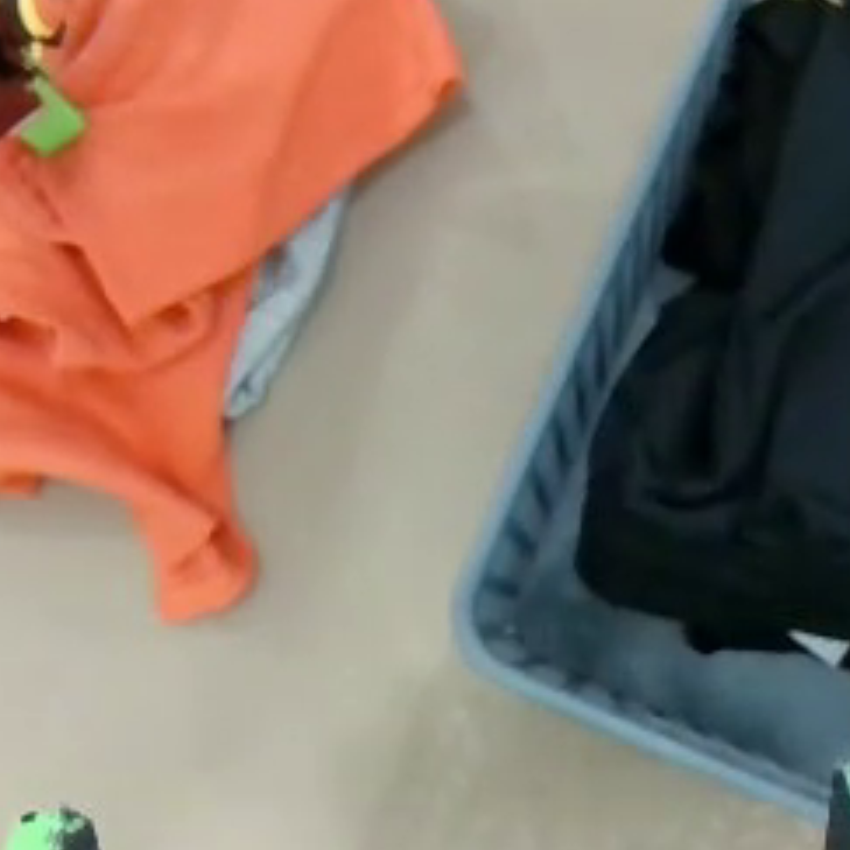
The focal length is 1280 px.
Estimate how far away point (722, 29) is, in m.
0.410
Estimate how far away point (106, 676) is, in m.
0.507
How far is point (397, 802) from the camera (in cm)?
49.6
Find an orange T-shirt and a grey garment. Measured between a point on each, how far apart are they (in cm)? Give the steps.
Orange T-shirt: at (19, 320), depth ≈ 48.3 cm
Grey garment: at (292, 274), depth ≈ 49.5 cm
Difference across the image ≈ 11.2 cm
Depth difference = 49.5 - 48.3 = 1.2 cm
Distance = √(difference across the image² + depth difference²) = √(11.2² + 1.2²) = 11.3 cm
